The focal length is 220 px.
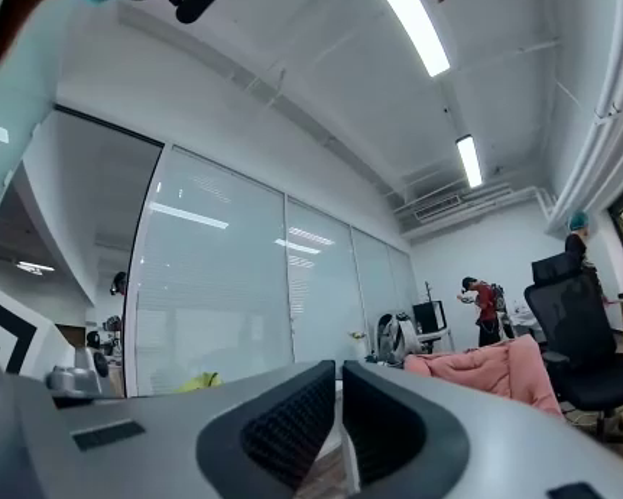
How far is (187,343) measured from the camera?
114.0cm

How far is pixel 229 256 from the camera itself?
1.531 metres

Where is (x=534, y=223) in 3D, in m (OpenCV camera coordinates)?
(3.869, -0.505, 2.646)

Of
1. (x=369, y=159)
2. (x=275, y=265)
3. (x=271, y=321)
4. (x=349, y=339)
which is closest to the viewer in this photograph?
(x=271, y=321)

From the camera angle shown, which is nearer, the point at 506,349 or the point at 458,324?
the point at 506,349

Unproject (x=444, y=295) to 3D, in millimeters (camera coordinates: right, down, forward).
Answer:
(2456, 863, 3523)

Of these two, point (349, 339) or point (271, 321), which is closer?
point (271, 321)

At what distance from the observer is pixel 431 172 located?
10.753 ft

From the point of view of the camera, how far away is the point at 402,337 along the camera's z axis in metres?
1.515

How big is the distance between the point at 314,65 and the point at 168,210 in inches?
75.31

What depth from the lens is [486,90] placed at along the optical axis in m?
1.694

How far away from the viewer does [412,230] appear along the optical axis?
4012mm

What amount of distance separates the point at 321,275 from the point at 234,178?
1.187m

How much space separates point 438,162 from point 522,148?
1.426 metres

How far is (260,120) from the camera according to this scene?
220.4 cm

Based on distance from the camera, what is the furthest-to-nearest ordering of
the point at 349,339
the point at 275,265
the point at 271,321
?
the point at 349,339 → the point at 275,265 → the point at 271,321

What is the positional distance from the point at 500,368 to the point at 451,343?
2.734 meters

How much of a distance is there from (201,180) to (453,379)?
1.999 meters

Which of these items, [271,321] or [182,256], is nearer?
[182,256]

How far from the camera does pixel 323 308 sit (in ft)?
6.477

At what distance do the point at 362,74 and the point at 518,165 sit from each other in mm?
3137

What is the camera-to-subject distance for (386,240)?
136.70 inches

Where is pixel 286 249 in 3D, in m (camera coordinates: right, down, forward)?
(-0.219, -0.001, 1.933)
